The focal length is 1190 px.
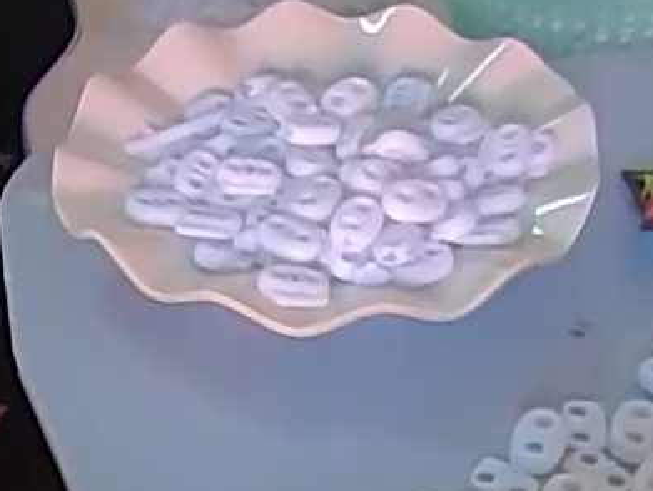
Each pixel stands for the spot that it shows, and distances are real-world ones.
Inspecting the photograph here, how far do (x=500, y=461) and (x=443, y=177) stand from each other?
10.6cm

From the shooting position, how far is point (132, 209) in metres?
0.399

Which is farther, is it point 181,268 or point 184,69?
point 184,69

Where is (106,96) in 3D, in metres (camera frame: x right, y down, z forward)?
(-0.083, -0.056, 0.446)

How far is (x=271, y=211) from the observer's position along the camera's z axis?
394 mm

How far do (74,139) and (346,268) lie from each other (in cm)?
12.6

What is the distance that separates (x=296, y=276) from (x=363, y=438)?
58mm

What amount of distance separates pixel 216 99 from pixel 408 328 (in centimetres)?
15.0

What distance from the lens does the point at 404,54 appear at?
50.0 cm

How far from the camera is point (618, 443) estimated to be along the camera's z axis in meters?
0.338

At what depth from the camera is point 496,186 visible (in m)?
0.410

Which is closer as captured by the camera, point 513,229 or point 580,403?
point 580,403

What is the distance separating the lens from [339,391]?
342 mm

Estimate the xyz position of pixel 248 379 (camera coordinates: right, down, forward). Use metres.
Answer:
(-0.023, 0.039, 0.345)

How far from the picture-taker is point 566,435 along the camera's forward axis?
1.119ft

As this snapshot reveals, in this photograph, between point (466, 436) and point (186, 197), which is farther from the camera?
point (186, 197)

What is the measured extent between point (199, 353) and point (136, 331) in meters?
0.024

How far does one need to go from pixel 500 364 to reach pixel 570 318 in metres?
0.035

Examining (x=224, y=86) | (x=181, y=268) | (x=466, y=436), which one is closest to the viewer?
(x=466, y=436)

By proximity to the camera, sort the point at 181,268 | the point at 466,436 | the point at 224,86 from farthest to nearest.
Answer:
the point at 224,86 > the point at 181,268 > the point at 466,436

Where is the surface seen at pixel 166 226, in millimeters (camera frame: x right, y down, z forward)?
(-54, -6, 396)

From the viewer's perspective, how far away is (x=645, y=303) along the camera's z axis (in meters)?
0.386

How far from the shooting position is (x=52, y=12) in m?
0.791
